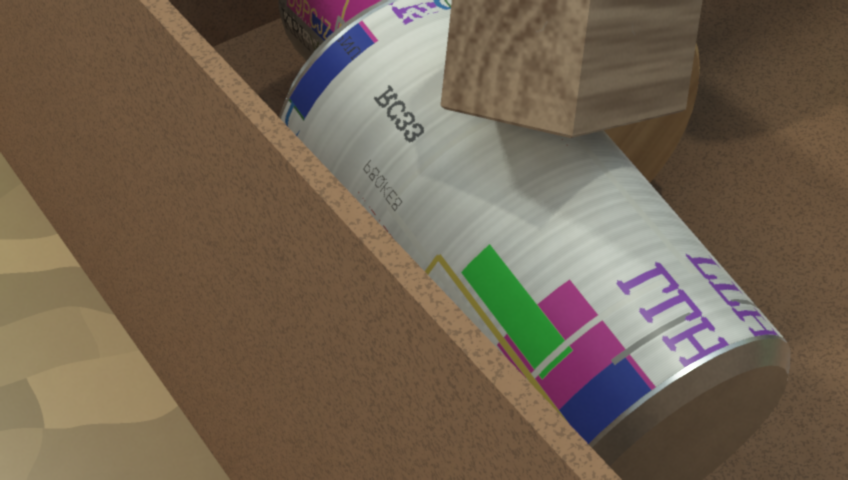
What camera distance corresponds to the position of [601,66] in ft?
1.02

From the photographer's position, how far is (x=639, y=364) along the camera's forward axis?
0.31 metres

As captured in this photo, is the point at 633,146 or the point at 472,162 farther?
the point at 633,146

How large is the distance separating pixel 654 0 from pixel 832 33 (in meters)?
0.22

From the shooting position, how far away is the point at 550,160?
1.091 feet

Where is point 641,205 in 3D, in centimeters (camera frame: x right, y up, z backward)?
(4.7, 0.7, -33.2)

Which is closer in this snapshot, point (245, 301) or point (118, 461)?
point (245, 301)

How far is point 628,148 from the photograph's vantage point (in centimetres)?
44.4

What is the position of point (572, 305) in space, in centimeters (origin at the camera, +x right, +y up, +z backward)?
(3.0, -1.3, -31.4)

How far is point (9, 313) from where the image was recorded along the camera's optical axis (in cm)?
46.1

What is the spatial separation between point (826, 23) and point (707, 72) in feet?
0.16

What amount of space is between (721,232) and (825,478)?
9.2 centimetres

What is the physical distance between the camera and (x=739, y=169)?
47.7 cm

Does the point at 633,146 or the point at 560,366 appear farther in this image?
the point at 633,146

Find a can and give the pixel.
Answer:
(545, 251)

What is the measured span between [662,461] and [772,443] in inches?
3.36

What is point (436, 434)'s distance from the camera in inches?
9.31

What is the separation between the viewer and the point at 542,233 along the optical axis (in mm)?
322
